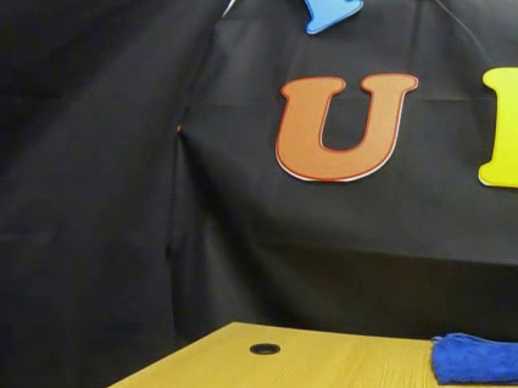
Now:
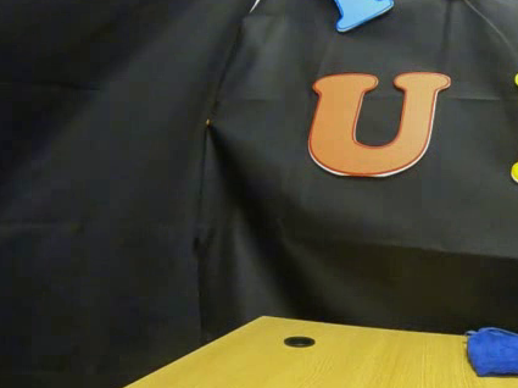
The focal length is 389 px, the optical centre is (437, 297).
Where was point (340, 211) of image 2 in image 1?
[307, 217]
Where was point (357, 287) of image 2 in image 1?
[325, 292]
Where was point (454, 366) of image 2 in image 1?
[415, 374]
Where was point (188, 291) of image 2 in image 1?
[161, 298]
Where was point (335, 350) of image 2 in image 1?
[299, 358]
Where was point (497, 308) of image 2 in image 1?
[465, 313]
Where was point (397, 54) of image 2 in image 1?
[366, 55]
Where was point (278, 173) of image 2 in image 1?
[246, 179]
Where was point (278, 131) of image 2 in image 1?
[247, 136]
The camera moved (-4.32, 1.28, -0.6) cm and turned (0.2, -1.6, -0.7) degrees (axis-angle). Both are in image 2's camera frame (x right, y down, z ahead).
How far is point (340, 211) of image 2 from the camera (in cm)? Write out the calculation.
In image 1: (307, 217)
Lens distortion: too large to triangulate
Depth ~ 75.5 cm
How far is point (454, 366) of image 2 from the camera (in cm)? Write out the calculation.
In image 1: (415, 374)
Lens distortion: too large to triangulate
Depth ~ 58.7 cm
